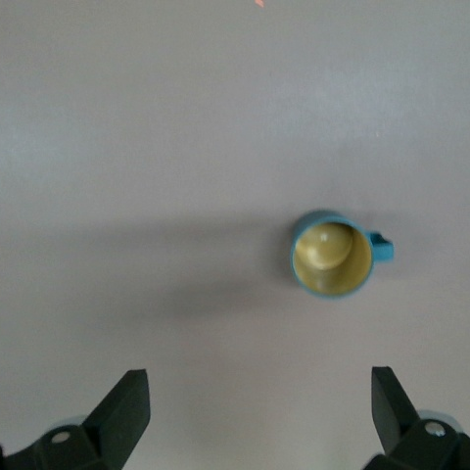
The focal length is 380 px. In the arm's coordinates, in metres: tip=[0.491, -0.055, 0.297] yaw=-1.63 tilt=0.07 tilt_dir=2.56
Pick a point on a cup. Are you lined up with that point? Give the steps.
Cup: at (334, 255)
Going straight down, the gripper lands at: (282, 242)
Offset right in the image ≈ 0.063 m
Offset up in the image ≈ -0.015 m
Image right, in the arm's axes = (cos(yaw), sin(yaw)) = (cos(-1.63), sin(-1.63)) = (-0.059, -0.998)
Image up, in the arm's axes = (-sin(yaw), cos(yaw)) = (0.998, -0.059)
Move = offset right × image right + offset up × image up = 0.063 × (-0.059, -0.998) + (-0.015) × (0.998, -0.059) = (-0.019, -0.062) m
New position = tip + move = (0.491, -0.055) + (-0.019, -0.062) = (0.472, -0.117) m
Distance to move = √((-0.019)² + (-0.062)²) = 0.065 m
Lined up (within 0.02 m)? 0.065 ≥ 0.02, so no
